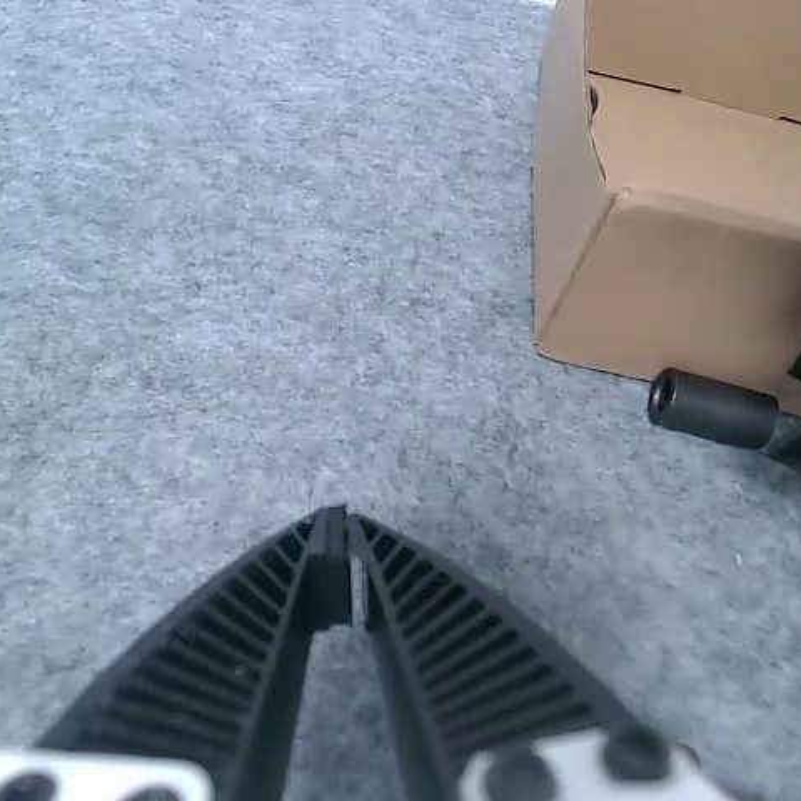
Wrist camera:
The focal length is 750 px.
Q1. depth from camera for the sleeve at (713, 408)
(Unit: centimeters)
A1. The depth is 22.8 cm.

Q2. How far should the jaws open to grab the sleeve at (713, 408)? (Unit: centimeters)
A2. I'd put it at 1.7 cm.

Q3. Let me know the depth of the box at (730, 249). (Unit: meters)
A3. Depth: 0.201 m.

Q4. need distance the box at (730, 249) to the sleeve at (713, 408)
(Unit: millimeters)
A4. They're about 50 mm apart.

